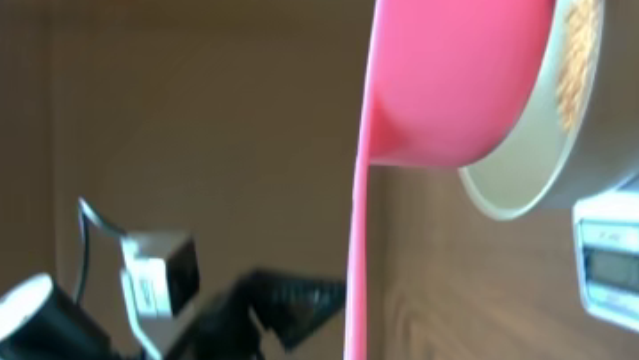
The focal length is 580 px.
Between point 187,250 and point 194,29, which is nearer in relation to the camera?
point 187,250

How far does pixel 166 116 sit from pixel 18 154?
270 millimetres

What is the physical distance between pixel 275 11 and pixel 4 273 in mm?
679

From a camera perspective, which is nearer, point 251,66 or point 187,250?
point 187,250

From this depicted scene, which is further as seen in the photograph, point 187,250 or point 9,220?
point 9,220

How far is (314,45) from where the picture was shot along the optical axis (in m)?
1.07

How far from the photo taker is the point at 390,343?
1.02m

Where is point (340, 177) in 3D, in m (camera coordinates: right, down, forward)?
(0.042, -0.004, 1.065)

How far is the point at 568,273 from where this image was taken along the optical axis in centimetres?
40.6

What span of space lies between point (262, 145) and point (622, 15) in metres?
0.89

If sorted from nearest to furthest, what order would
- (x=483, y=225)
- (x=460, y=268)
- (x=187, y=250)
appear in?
(x=187, y=250) → (x=483, y=225) → (x=460, y=268)

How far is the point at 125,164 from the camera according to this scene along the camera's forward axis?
42.34 inches

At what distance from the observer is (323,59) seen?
3.508 ft

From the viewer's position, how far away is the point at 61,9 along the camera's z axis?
1.08 m

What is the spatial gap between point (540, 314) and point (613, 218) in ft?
0.51

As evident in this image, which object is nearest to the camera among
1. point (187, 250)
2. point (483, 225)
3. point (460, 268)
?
point (187, 250)

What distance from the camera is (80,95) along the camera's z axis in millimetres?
1078

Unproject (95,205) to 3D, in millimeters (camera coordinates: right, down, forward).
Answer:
(-402, 48, 1075)

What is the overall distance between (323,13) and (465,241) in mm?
594

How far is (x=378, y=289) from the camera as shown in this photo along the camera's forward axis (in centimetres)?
107.1

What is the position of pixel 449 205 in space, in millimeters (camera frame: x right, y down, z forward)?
(158, 31, 689)

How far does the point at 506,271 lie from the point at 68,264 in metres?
0.84

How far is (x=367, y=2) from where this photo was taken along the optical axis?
3.502 ft
